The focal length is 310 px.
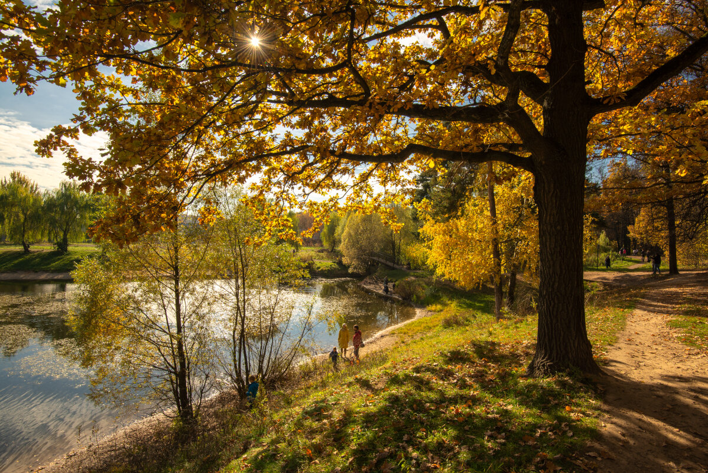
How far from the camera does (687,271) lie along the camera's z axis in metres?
23.6

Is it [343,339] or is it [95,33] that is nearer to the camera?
[95,33]

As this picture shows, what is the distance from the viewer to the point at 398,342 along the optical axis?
601 inches

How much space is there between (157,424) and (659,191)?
1792 cm

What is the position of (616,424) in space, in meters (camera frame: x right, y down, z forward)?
(3.21, 2.30, 3.83)

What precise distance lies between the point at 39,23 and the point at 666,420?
8.05 metres

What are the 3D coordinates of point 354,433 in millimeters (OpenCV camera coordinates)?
(4, 2913, 4621)

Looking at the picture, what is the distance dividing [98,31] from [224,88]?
1.43 metres

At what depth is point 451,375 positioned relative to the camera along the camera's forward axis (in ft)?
21.0

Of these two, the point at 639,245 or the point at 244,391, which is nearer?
the point at 244,391

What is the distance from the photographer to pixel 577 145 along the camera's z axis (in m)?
5.01

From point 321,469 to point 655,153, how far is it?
8677mm

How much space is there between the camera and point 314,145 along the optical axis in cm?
568

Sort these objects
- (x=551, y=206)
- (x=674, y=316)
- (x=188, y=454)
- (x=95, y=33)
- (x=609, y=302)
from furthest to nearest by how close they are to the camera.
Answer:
(x=609, y=302) → (x=674, y=316) → (x=188, y=454) → (x=551, y=206) → (x=95, y=33)

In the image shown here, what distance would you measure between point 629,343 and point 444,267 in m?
9.18

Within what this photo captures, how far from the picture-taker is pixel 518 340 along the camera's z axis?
26.3ft

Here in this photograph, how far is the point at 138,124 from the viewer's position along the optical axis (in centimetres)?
428

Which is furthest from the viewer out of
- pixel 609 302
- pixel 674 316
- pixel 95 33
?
pixel 609 302

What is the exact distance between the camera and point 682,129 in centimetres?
602

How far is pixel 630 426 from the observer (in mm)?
3756

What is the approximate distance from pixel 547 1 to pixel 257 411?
400 inches

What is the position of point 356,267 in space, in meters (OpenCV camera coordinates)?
(0.27, 4.08, 41.12)

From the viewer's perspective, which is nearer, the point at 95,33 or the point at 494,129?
the point at 95,33
